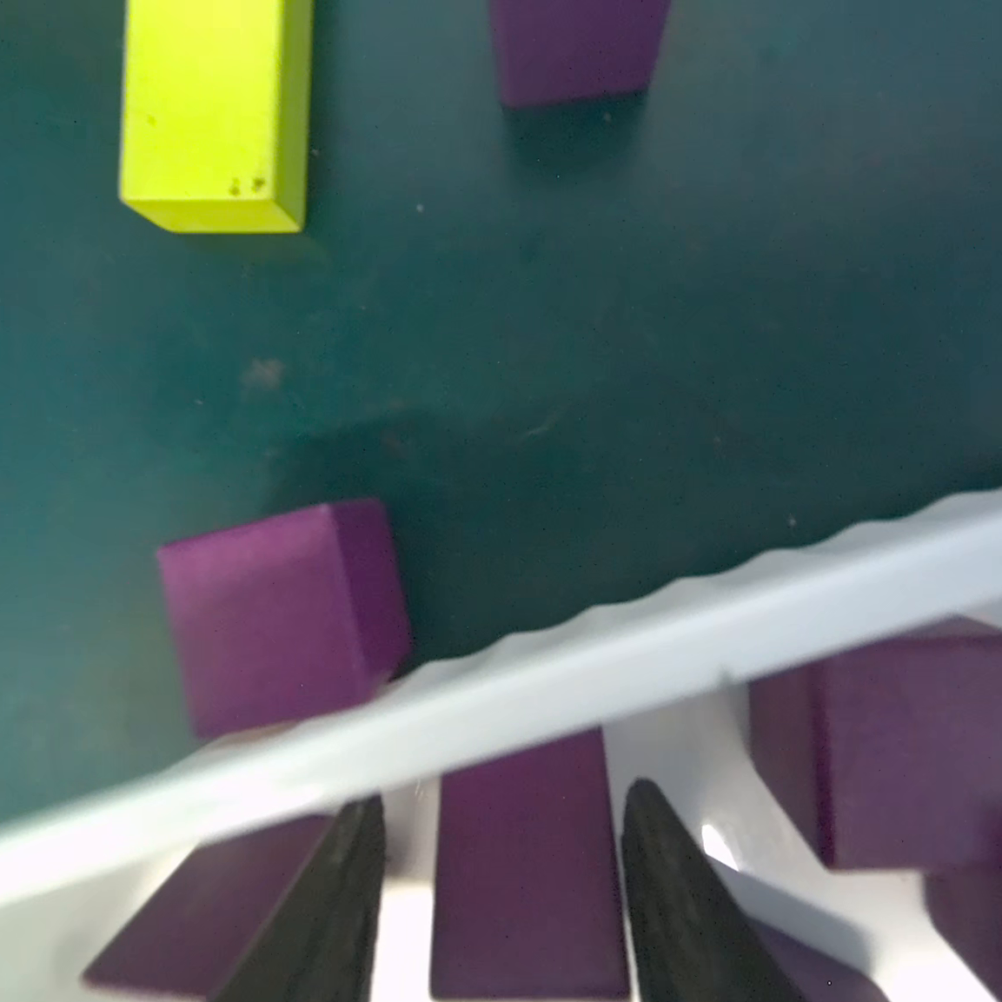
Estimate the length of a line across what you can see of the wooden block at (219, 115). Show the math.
Actual span ~ 3.4 cm
Edge pixels: (123, 112), (308, 118)
Span in pixels = sqrt((308 - 123)**2 + (118 - 112)**2) = 185 px
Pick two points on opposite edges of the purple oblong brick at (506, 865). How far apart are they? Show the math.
Actual span ~ 2.6 cm
Edge pixels: (437, 865), (616, 865)
Span in pixels = 616 - 437 = 179 px
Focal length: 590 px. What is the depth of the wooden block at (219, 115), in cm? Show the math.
Depth = focal length * actual span / span in pixels = 590 * 3.4 / 185 = 10.8 cm
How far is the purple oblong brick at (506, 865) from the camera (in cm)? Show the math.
Depth = focal length * actual span / span in pixels = 590 * 2.6 / 179 = 8.6 cm
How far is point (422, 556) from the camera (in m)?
0.12
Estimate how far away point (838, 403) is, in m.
0.11
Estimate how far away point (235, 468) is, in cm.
12.2
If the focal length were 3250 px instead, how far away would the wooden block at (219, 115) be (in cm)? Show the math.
Depth = focal length * actual span / span in pixels = 3250 * 3.4 / 185 = 59.7 cm
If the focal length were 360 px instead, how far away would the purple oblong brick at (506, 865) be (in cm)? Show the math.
Depth = focal length * actual span / span in pixels = 360 * 2.6 / 179 = 5.2 cm
